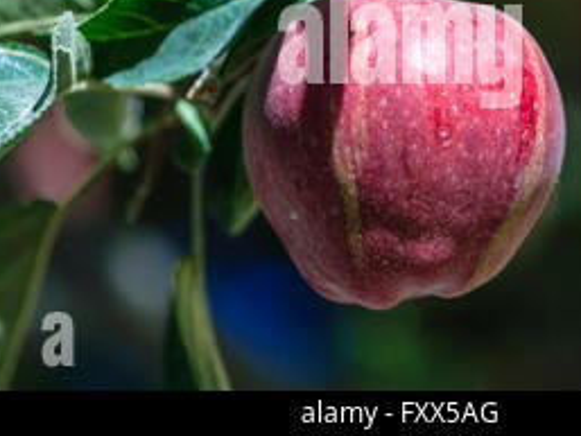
- Could you tell me the width of the red apple?
- around 7.5 cm
